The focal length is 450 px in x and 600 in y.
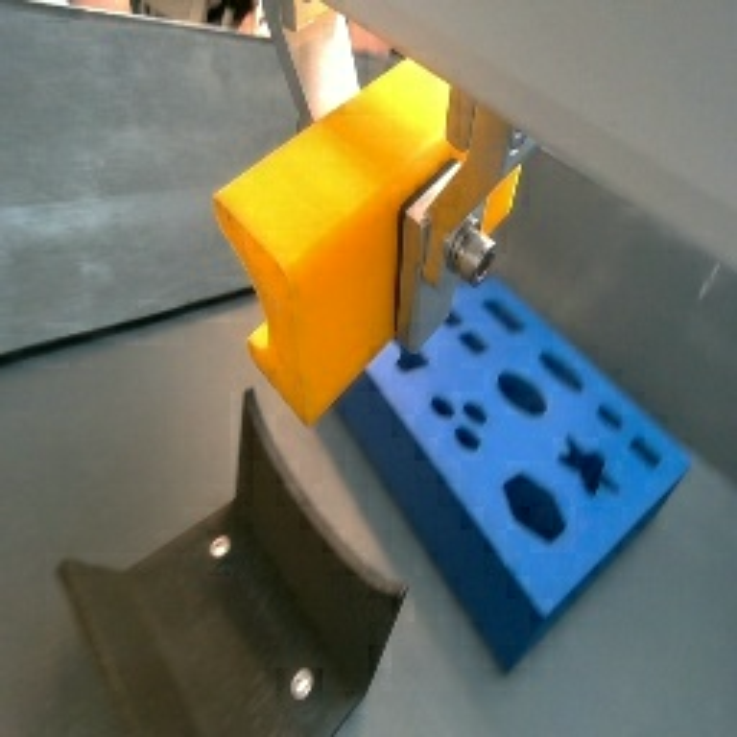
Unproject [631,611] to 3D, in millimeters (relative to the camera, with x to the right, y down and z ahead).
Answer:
(198, 133, 323)

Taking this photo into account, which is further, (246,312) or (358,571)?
(246,312)

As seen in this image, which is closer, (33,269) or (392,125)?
(392,125)

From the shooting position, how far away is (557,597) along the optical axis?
0.250 metres

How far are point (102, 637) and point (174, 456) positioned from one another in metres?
0.122

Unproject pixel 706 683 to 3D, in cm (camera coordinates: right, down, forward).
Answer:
(23.3, 16.0, 30.1)

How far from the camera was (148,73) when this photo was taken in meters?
0.412

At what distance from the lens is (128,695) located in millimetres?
183

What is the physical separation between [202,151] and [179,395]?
199 millimetres

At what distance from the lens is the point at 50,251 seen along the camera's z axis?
0.340 meters

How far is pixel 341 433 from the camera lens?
0.364m

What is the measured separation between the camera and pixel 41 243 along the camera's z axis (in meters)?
0.337

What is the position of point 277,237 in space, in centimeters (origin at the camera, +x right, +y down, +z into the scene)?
(-1.9, -2.2, 10.1)

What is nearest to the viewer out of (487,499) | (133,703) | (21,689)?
(133,703)

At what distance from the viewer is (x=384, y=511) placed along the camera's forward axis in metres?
0.324

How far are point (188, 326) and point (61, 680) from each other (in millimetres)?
233

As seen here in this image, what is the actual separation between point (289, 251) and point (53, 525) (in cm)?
24.0

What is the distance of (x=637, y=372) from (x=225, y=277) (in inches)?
17.70

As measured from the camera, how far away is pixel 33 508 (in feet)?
0.849

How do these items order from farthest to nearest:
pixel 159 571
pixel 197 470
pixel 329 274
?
1. pixel 197 470
2. pixel 159 571
3. pixel 329 274

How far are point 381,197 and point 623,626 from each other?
1.049 ft

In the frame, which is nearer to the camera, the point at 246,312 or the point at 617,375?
the point at 246,312

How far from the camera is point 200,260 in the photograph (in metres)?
0.417
